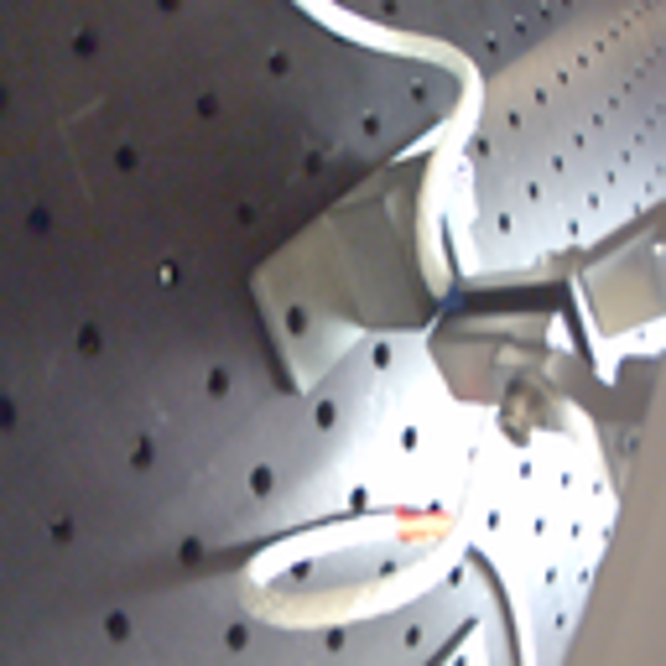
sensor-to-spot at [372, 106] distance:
16.9 cm
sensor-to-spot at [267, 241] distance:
14.9 cm
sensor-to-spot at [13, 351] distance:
11.1 cm
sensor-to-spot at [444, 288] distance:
14.1 cm
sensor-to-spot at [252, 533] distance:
14.8 cm
